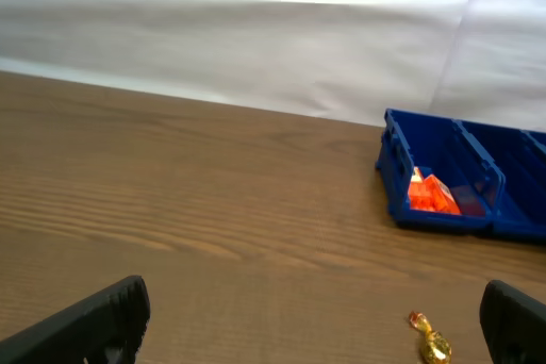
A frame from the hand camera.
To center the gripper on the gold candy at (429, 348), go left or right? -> Confirmed: right.
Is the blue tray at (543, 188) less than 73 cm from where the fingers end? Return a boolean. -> True
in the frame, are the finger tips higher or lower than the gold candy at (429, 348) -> The finger tips are higher in the frame.
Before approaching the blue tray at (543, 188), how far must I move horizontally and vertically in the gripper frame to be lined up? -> Go 26.5 cm right and 12.7 cm down.
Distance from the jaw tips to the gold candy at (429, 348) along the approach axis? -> Estimated 10.8 cm.
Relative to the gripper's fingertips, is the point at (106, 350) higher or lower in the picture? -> The point at (106, 350) is lower in the picture.
